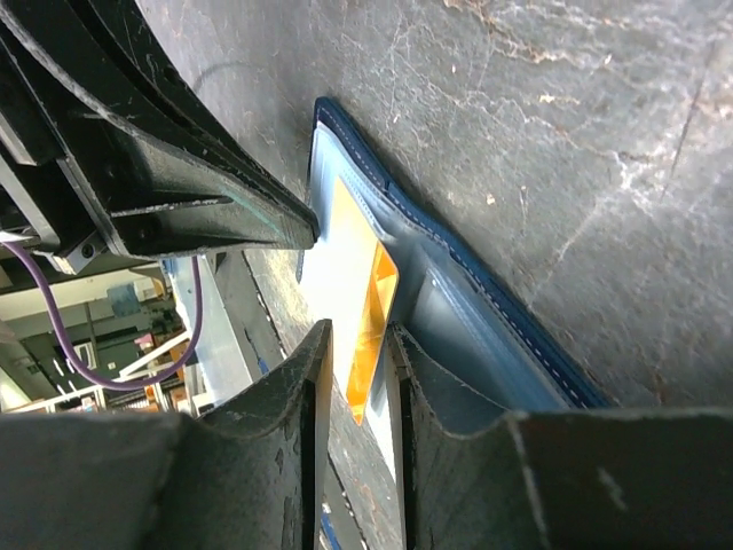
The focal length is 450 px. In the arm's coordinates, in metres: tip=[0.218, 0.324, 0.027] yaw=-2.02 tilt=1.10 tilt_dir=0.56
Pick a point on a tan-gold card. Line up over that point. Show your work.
Tan-gold card: at (368, 301)
Spot straight below the gripper: (382, 322)
Error right in the picture ≈ -0.011 m
Error up in the picture ≈ 0.002 m
Picture right, in the arm's axes = (cos(yaw), sin(yaw)) = (cos(-2.02), sin(-2.02)) = (-0.434, -0.901)
Picture up, in the arm's axes = (-sin(yaw), cos(yaw)) = (0.901, -0.434)
Move = error right × picture right + error up × picture up = -0.011 × (-0.434, -0.901) + 0.002 × (0.901, -0.434) = (0.007, 0.009) m
Target = tip + move = (0.218, 0.324) + (0.007, 0.009) = (0.225, 0.333) m
Length of the move = √(0.007² + 0.009²) = 0.011 m
Lined up already (within 0.02 m)? 0.011 < 0.02, so yes
